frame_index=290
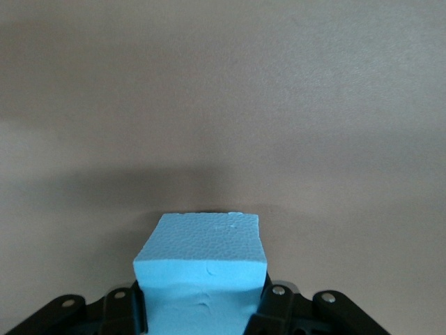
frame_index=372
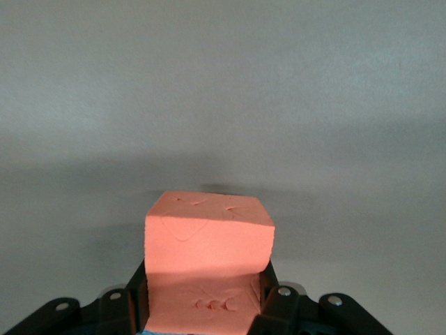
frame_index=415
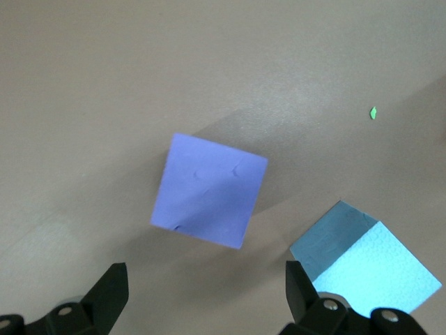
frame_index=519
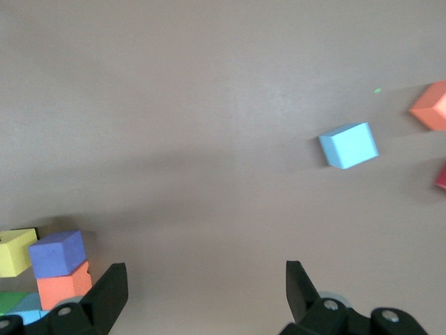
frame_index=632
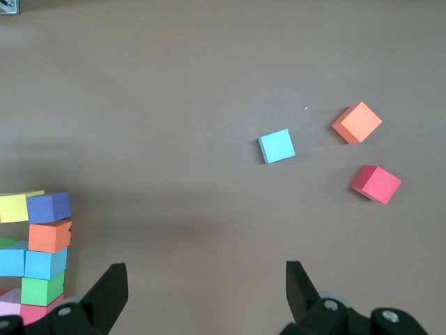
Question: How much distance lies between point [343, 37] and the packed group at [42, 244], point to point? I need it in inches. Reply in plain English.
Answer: About 32.3 inches apart.

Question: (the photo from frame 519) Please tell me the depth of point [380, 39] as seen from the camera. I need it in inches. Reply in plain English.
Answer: The camera is 18.3 inches from point [380, 39].

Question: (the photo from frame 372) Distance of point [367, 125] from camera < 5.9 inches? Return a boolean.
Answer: False

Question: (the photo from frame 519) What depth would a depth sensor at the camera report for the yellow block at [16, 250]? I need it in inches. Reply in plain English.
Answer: I'd say 18.4 inches.

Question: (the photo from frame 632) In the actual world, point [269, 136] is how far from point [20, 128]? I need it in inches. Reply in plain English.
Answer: ~23.3 inches

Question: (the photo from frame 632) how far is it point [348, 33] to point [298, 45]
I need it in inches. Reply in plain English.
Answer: Straight line: 4.5 inches.

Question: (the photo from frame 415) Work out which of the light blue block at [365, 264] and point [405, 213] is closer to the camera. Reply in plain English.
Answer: I'd say the light blue block at [365, 264].

